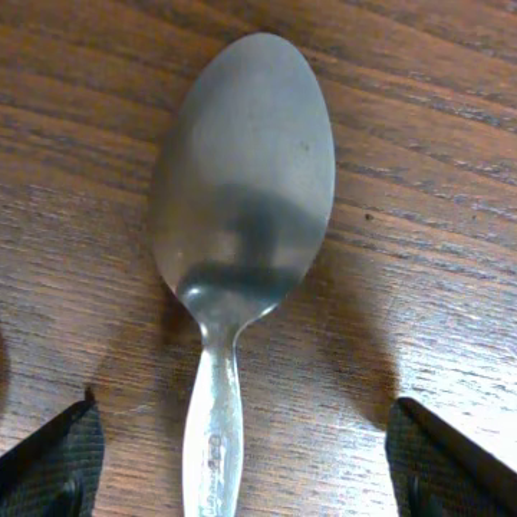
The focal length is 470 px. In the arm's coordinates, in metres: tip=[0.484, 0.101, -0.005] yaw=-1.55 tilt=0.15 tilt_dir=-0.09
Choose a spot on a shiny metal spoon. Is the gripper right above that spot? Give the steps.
Shiny metal spoon: pixel (241, 188)
Going straight down, the gripper lands at: (243, 424)
Gap right in the image ≈ -0.001 m
Gap up in the image ≈ 0.049 m
Image right, in the arm's axes = (cos(yaw), sin(yaw)) = (cos(-1.55), sin(-1.55)) = (0.021, -1.000)
Image up, in the arm's axes = (-sin(yaw), cos(yaw)) = (1.000, 0.021)
Move = gap right * image right + gap up * image up = -0.001 * (0.021, -1.000) + 0.049 * (1.000, 0.021) = (0.049, 0.002) m
Target = tip + move = (0.484, 0.101) + (0.049, 0.002) = (0.533, 0.103) m
Distance to move = sqrt(0.049^2 + 0.002^2) = 0.049 m
Lined up (within 0.02 m)? 0.049 >= 0.02, so no
